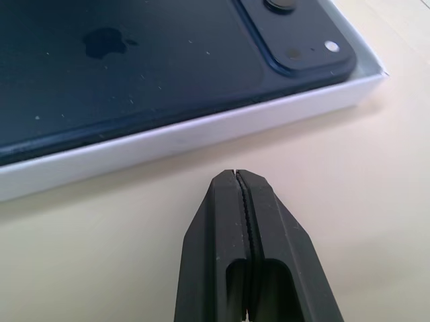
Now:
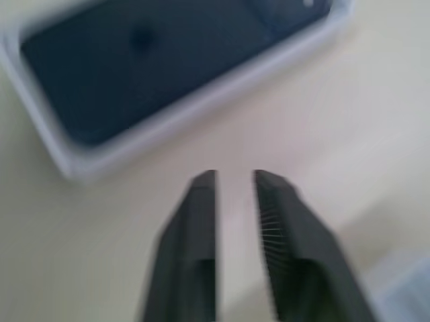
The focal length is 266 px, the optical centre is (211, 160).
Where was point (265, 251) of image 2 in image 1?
on the gripper
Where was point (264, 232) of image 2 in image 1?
on the gripper
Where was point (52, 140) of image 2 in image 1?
out of view
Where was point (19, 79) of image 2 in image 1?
out of view
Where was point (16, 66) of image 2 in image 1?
out of view
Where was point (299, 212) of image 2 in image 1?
on the gripper
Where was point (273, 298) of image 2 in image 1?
on the gripper
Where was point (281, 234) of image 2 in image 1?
on the gripper
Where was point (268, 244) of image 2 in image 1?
on the gripper
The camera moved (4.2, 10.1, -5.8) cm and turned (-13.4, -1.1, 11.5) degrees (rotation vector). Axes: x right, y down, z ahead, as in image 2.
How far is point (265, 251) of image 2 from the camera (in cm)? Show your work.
Same point in image 1: it moves with the camera, so can't triangulate
Depth ≈ 7.2 cm
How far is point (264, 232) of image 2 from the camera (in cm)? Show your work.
Same point in image 1: it moves with the camera, so can't triangulate
Depth ≈ 7.5 cm
